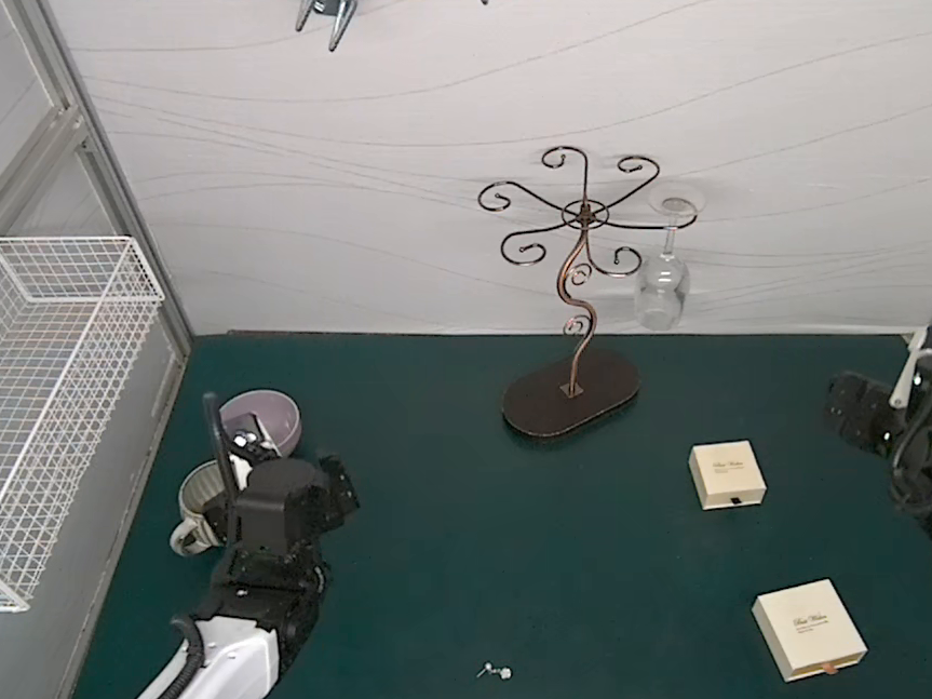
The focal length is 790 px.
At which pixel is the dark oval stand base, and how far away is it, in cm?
(552, 398), 114.3 cm
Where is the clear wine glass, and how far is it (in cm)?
(665, 281), 98.3 cm
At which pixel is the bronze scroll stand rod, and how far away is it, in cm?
(591, 328), 107.3 cm
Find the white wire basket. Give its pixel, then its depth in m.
(41, 348), 0.783 m
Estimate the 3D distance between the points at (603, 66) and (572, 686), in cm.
72.5
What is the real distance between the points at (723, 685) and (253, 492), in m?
0.569
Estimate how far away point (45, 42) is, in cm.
87.8
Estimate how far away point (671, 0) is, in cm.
88.1
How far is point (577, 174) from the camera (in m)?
0.983
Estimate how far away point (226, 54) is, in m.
0.929
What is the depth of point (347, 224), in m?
1.091
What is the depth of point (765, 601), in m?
0.928
